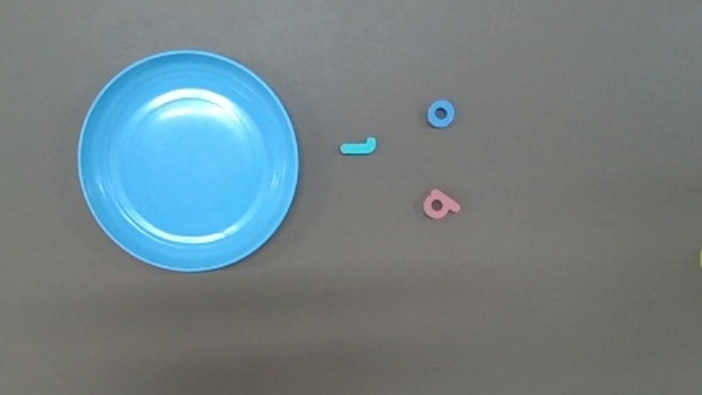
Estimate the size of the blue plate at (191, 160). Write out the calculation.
Physical size ≈ 19.9 cm
Edge pixels: (77, 162), (299, 162)
Size in pixels = 299 − 77 = 222 px
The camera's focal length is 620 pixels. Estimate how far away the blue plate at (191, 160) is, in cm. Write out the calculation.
Distance from the camera = focal length × physical size / size in pixels = 620 × 19.9 / 222 = 55.6 cm
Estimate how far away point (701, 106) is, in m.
0.58
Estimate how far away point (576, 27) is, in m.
0.57
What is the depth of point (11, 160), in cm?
57.7
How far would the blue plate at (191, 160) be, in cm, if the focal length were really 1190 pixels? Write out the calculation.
Distance from the camera = focal length × physical size / size in pixels = 1190 × 19.9 / 222 = 106.7 cm
